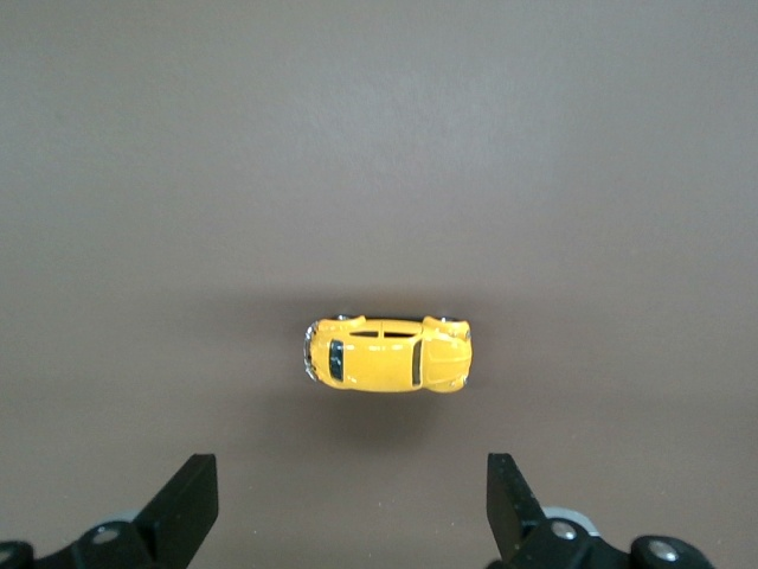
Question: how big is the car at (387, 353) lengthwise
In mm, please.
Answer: 109 millimetres.

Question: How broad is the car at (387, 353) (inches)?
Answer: 1.8 inches.

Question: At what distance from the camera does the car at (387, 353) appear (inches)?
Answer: 11.0 inches.

